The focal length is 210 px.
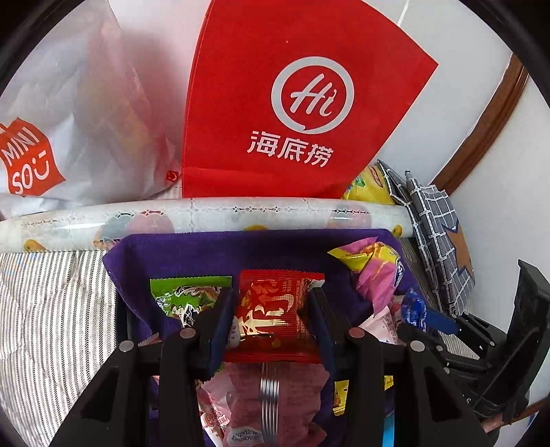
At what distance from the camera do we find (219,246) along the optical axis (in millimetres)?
186

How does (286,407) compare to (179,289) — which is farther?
(179,289)

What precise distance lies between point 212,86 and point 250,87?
1.28 inches

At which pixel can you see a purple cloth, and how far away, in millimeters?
(172, 248), 166 millimeters

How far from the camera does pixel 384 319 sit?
0.185m

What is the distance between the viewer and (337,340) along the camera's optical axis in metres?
0.070

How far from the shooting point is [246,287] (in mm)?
112

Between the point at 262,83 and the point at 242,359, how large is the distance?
19.6cm

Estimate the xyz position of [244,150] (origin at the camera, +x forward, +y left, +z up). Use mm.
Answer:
(200, 28, 90)

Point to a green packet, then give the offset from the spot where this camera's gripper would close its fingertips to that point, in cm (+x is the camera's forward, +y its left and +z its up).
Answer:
(182, 299), offset (0.1, 6.0, -0.7)

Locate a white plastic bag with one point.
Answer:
(69, 120)

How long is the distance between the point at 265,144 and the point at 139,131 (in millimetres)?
130

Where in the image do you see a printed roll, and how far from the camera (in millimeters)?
(206, 213), 182 millimeters

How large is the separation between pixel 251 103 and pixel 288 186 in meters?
0.114

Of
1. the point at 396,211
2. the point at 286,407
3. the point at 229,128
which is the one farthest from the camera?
the point at 396,211

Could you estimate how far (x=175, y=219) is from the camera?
16.9cm

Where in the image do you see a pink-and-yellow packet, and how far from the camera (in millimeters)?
(371, 268), 194 millimeters

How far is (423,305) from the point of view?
17.7 cm

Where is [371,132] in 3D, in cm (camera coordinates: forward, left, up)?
(20.1, -11.6, 12.3)

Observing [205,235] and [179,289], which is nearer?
[179,289]

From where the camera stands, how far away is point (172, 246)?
6.51 inches

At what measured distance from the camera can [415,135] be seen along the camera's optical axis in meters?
0.350

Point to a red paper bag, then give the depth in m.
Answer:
(275, 103), 0.163 m
